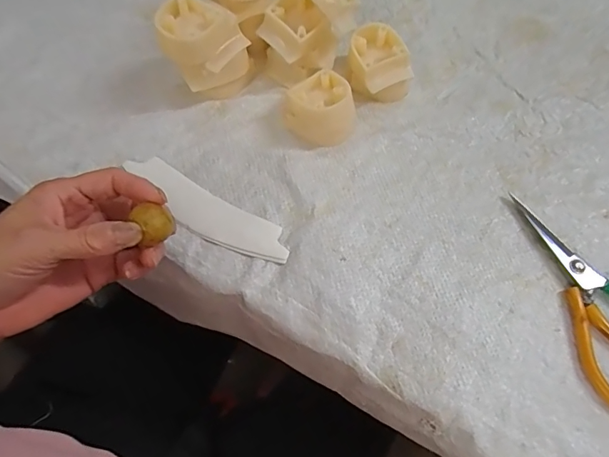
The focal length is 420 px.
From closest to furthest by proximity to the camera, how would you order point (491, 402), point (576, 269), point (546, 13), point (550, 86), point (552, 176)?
point (491, 402)
point (576, 269)
point (552, 176)
point (550, 86)
point (546, 13)

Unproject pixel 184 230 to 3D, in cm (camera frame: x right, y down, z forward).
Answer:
(-9.5, 0.1, 34.4)

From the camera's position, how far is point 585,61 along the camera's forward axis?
1.383 ft

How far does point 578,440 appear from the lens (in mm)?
277

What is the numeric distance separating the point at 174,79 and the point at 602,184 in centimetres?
40.5

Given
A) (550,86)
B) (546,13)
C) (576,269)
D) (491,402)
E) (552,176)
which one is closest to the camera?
(491,402)

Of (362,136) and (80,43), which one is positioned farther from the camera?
(80,43)

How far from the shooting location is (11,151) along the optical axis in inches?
14.71

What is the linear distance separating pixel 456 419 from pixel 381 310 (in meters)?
0.089

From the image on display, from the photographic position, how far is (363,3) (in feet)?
1.494

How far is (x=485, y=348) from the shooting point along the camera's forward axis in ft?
0.992

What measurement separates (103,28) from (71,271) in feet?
0.950

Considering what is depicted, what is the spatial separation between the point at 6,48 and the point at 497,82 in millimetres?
477

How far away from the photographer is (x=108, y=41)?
1.416 ft

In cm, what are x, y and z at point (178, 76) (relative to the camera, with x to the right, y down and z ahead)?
(-12.0, -14.5, 41.1)

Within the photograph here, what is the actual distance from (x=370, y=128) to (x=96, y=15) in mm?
307

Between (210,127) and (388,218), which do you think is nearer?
(388,218)

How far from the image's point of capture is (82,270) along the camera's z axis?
27.2 cm

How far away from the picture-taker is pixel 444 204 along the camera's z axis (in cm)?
35.2

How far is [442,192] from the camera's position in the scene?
1.170ft

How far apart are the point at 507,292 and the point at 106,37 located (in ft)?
1.458

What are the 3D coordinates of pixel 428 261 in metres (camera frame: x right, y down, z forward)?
(0.099, 0.027, 0.332)

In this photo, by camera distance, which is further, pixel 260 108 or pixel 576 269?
pixel 260 108
